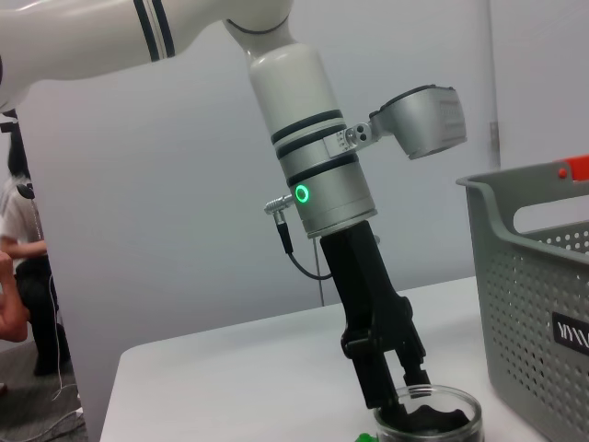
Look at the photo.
Operator: What distance separates the point at x=303, y=296 from the camera?
A: 108.5 inches B: 35.8 inches C: 62.3 inches D: 20.5 inches
Robot: B
Operator: What is the distance between the camera and the point at x=73, y=426?
A: 119.5 inches B: 76.6 inches
Robot: B
Operator: Depth ordering question: the point at x=405, y=168 in front of the point at x=541, y=321 relative to the camera?
A: Yes B: No
Robot: B
Operator: closer one? the point at x=68, y=17 / the point at x=499, y=142
A: the point at x=68, y=17 B: the point at x=499, y=142
Robot: A
